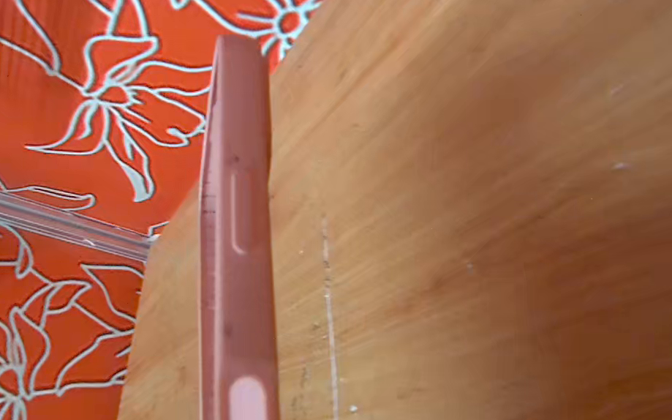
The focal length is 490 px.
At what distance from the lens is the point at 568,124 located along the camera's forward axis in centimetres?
17.8

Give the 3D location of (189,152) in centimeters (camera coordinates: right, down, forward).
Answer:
(-19.5, -6.9, 62.7)

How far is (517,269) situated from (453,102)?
84mm

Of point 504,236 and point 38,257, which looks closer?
point 504,236

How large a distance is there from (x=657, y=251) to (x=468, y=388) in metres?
0.070

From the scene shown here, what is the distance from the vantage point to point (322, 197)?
1.025ft

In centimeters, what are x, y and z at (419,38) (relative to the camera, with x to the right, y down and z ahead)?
(4.1, -8.3, 27.2)

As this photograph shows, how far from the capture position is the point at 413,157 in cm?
24.4

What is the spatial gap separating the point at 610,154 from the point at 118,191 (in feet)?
2.219

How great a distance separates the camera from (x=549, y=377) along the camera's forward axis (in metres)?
0.155

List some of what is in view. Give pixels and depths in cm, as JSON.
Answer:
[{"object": "pink case", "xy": [237, 305], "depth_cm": 8.0}]

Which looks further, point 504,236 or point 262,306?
point 504,236

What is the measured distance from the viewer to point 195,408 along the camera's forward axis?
0.398m

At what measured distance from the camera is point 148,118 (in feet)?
1.893

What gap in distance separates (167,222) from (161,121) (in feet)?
0.778

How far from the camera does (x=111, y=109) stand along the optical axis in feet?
1.852

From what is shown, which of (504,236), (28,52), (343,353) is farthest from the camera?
(28,52)

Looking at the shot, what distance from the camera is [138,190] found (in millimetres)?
700
